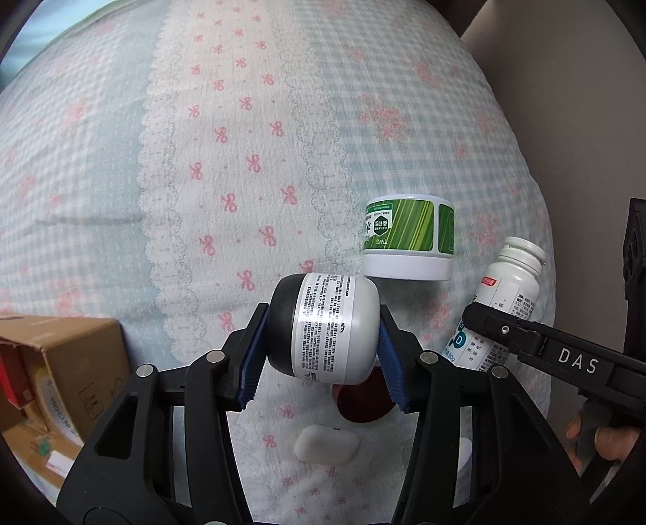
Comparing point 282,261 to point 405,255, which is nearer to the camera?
point 405,255

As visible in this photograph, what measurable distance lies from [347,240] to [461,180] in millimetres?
151

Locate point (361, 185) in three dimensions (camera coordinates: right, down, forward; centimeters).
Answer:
(3.3, -5.3, 20.9)

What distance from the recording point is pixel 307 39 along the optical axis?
21.2 centimetres

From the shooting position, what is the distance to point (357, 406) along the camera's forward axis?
6.15 inches

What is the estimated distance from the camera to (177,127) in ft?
0.574

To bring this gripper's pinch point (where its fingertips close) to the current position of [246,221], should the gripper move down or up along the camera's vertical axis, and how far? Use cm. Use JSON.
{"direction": "up", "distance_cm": 5.4}

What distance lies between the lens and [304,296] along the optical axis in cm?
10.4

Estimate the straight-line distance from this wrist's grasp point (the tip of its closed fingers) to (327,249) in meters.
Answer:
0.076

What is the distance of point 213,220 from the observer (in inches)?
7.05

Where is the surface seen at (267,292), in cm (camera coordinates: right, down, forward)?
(-4.2, 3.5, 18.6)

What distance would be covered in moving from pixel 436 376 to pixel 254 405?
17.3 cm

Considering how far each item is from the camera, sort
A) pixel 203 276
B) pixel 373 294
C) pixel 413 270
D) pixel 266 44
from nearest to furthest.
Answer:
pixel 373 294
pixel 413 270
pixel 203 276
pixel 266 44

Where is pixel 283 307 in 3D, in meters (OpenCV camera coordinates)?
(-0.016, 0.025, 0.101)

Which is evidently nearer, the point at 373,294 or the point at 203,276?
the point at 373,294

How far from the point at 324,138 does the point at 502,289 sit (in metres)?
0.191

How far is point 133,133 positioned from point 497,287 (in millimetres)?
335

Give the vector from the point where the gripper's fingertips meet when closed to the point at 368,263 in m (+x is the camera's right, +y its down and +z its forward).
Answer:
(0.032, -0.024, 0.039)

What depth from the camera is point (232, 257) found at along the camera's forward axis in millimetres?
181

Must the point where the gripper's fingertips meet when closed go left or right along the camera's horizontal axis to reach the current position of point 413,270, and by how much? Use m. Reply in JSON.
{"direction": "right", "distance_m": 0.058}

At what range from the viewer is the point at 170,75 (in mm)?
175

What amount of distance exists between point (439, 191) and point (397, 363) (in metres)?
0.200

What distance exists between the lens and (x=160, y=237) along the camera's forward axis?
168mm

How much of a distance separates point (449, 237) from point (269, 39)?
0.275 metres

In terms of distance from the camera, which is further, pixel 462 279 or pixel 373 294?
pixel 462 279

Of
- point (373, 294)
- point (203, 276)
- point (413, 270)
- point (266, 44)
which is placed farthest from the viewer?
point (266, 44)

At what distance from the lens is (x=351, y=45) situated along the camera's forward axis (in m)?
0.224
